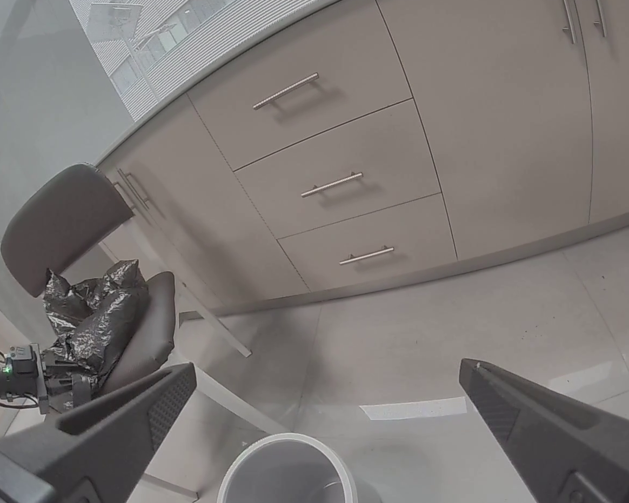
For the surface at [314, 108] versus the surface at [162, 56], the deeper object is the surface at [162, 56].
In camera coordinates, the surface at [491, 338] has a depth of 60.7 centimeters.
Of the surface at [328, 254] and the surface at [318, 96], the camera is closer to the surface at [318, 96].
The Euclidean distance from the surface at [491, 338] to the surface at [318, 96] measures 68.6 centimeters.
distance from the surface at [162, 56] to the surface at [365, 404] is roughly 149.2 centimeters
